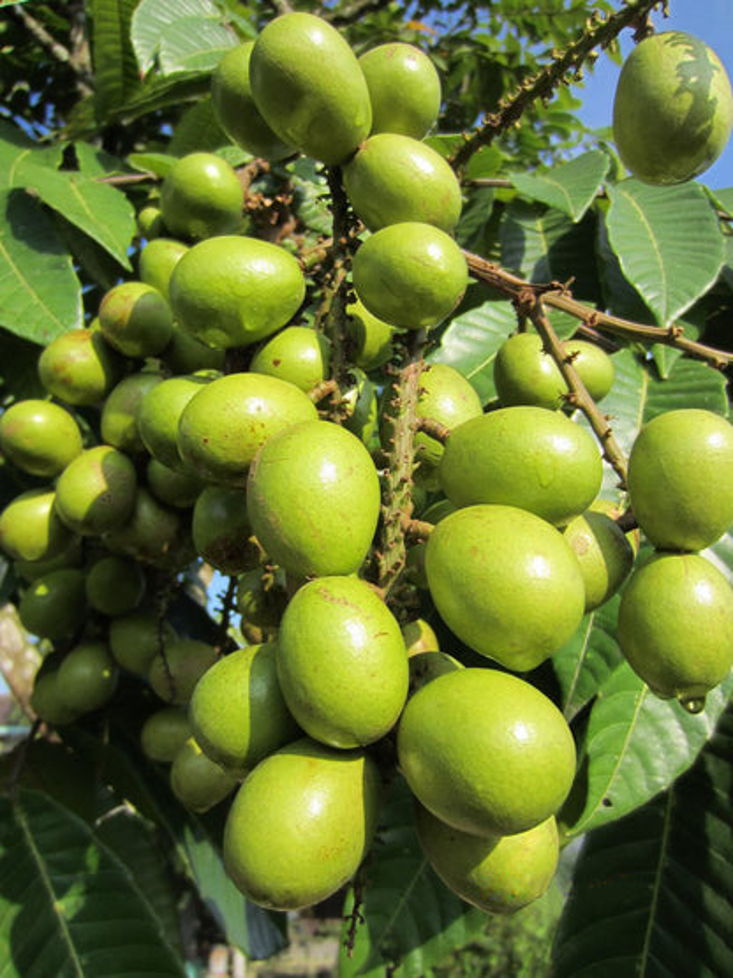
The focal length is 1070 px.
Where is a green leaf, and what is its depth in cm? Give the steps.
Position in the image: (665, 244)
Edge pixels: (636, 180), (689, 305)
Size in pixels = sqrt((689 - 636)^2 + (305 - 180)^2) = 136 px
Real size: about 4.9 cm
Distance from the camera = focal length * real size / size in pixels = 1070 * 4.9 / 136 = 38.6 cm
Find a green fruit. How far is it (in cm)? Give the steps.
Position in the image: (485, 751)
Edge pixels: (406, 709), (566, 795)
Size in pixels = sqrt((566 - 406)^2 + (795 - 709)^2) = 182 px
Real size: about 3.6 cm
Distance from the camera = focal length * real size / size in pixels = 1070 * 3.6 / 182 = 21.2 cm
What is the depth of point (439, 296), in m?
0.259
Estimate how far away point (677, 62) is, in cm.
25.3
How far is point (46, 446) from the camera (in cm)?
38.4
